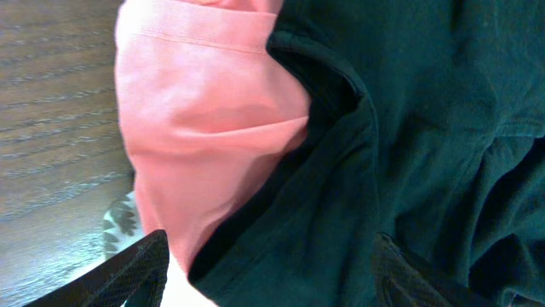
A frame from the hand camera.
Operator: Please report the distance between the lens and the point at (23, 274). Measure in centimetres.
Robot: 11.9 cm
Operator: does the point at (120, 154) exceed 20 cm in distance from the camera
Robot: no
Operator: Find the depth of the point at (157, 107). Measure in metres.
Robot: 0.108 m
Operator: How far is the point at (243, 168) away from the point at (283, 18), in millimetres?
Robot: 65 mm
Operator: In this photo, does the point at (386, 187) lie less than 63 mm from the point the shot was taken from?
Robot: no
